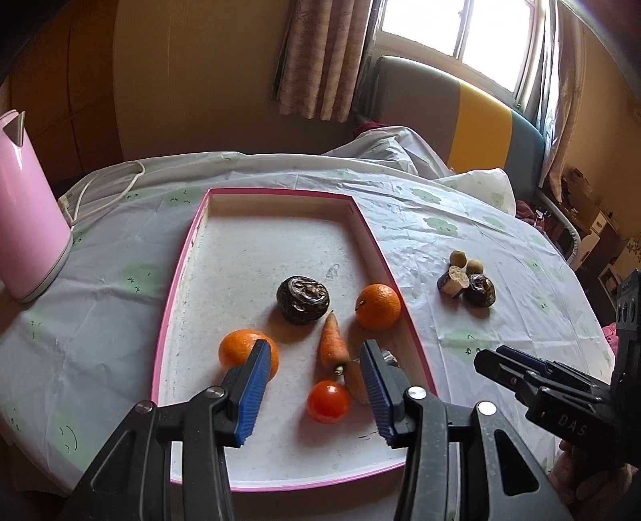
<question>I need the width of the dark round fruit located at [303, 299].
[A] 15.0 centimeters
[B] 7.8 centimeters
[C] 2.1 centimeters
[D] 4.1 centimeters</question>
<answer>[D]</answer>
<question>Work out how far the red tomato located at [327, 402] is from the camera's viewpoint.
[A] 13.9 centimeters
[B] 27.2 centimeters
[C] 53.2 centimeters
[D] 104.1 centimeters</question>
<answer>[A]</answer>
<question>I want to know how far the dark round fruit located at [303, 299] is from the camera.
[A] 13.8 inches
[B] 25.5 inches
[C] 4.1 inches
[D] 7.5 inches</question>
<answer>[D]</answer>
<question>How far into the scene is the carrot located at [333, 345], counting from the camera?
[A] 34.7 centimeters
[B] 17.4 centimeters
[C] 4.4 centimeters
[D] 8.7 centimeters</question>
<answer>[B]</answer>
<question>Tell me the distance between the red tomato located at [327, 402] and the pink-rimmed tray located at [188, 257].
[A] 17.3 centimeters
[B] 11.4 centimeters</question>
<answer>[A]</answer>
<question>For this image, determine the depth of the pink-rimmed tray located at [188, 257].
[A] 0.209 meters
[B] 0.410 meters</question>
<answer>[A]</answer>
